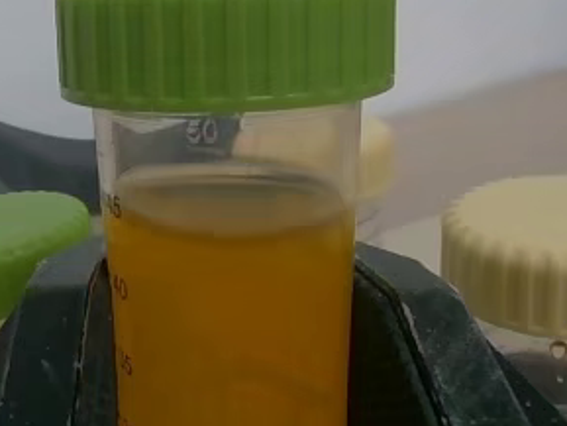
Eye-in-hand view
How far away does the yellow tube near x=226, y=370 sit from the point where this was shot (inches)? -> 3.2 in
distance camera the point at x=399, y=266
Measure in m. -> 0.097 m
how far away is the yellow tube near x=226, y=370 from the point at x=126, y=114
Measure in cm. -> 2.8 cm
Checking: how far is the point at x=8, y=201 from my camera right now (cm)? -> 15.9 cm
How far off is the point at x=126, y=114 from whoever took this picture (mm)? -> 75 mm
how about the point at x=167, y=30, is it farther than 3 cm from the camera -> yes
